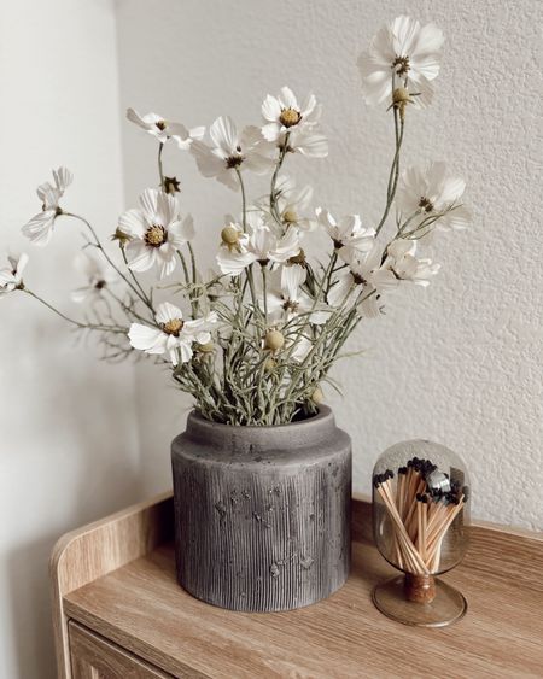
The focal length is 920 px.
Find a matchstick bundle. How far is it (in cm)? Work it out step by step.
Pixel: (420, 513)
Edge pixels: (416, 457), (421, 574)
Apparent size = sqrt((421 - 416)**2 + (574 - 457)**2) = 117 px
Actual size ~ 9.8 cm
Distance from the camera = focal length * actual size / apparent size = 920 * 9.8 / 117 = 77.1 cm
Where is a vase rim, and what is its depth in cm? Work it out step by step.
Pixel: (267, 431)
Edge pixels: (187, 431), (334, 428)
Apparent size = sqrt((334 - 187)**2 + (431 - 428)**2) = 147 px
Actual size ~ 12.6 cm
Distance from the camera = focal length * actual size / apparent size = 920 * 12.6 / 147 = 78.9 cm
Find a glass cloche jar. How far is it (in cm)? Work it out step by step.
Pixel: (421, 531)
Edge pixels: (419, 439), (421, 625)
Apparent size = sqrt((421 - 419)**2 + (625 - 439)**2) = 186 px
Actual size ~ 15.7 cm
Distance from the camera = focal length * actual size / apparent size = 920 * 15.7 / 186 = 77.7 cm
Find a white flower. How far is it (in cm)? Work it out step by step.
Pixel: (402, 60)
Edge pixels: (366, 100), (435, 25)
Apparent size = sqrt((435 - 366)**2 + (100 - 25)**2) = 102 px
Actual size ~ 8.0 cm
Distance from the camera = focal length * actual size / apparent size = 920 * 8.0 / 102 = 72.2 cm
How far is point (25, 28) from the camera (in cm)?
98.9
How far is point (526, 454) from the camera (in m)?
0.85
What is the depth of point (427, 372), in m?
0.90
